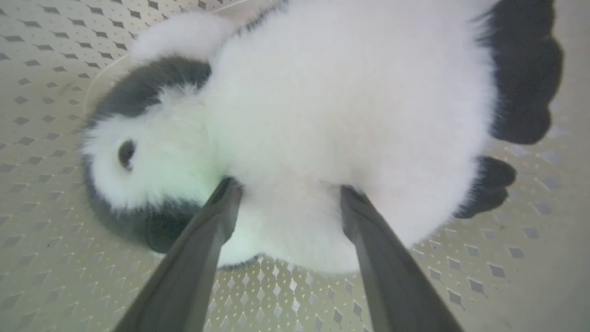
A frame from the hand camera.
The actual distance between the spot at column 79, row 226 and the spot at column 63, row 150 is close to 5.5 centimetres.
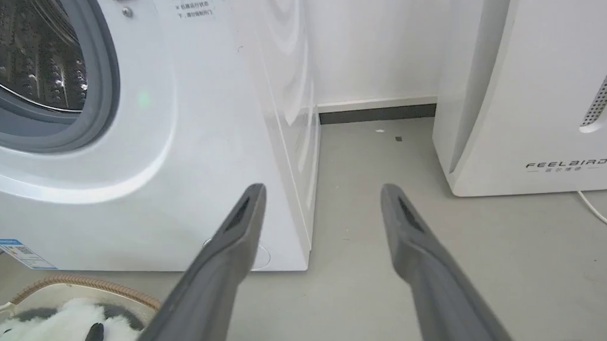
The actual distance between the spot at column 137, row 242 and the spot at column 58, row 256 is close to 20.8 centimetres.
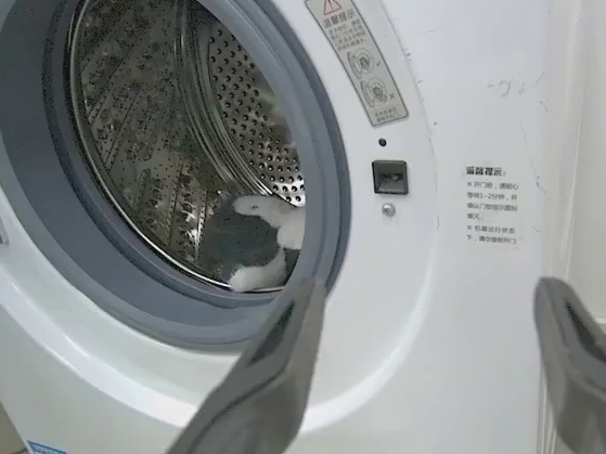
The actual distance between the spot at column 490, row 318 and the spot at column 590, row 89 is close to 51.9 centimetres.
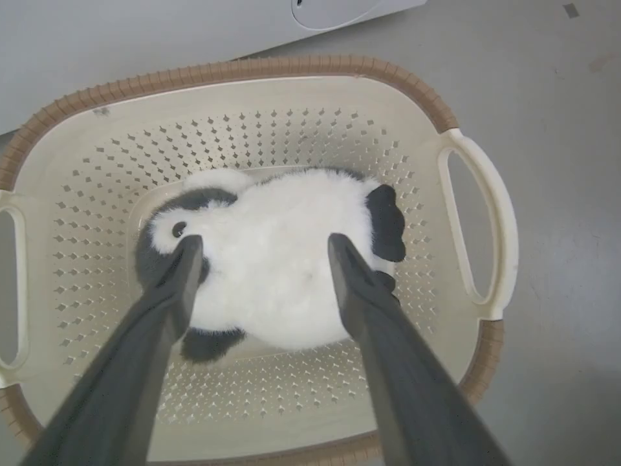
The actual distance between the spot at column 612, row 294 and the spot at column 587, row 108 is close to 22.3 centimetres.
